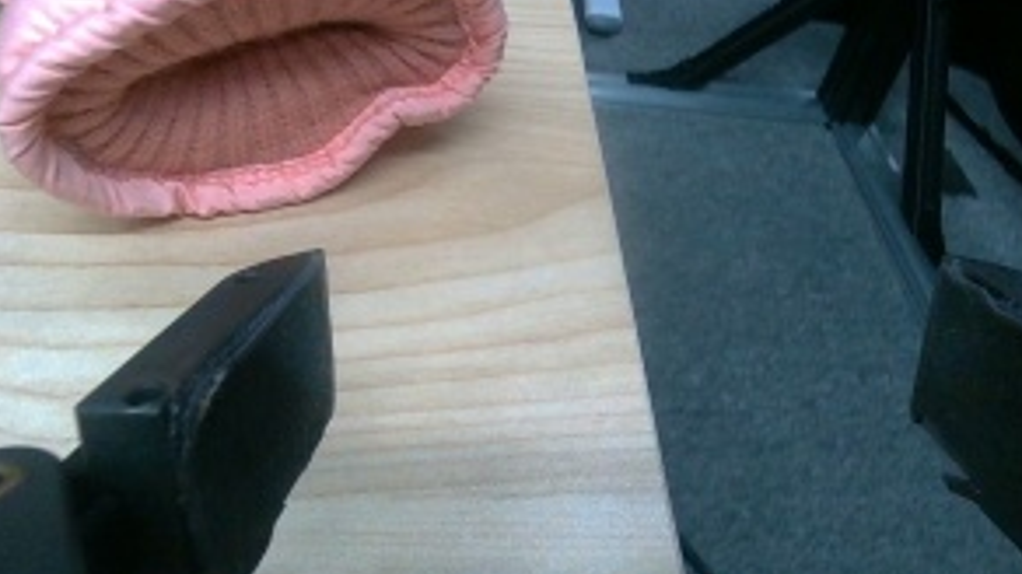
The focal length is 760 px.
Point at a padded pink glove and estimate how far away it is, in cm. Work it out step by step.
Position in the image: (253, 15)
Edge pixels: (1, 29), (505, 29)
Apparent size = 505 - 1 = 504 px
True size: about 9.2 cm
Distance from the camera = focal length * true size / apparent size = 760 * 9.2 / 504 = 13.9 cm
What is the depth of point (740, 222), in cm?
111.5
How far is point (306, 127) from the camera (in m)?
0.166
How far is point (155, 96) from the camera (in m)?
0.148
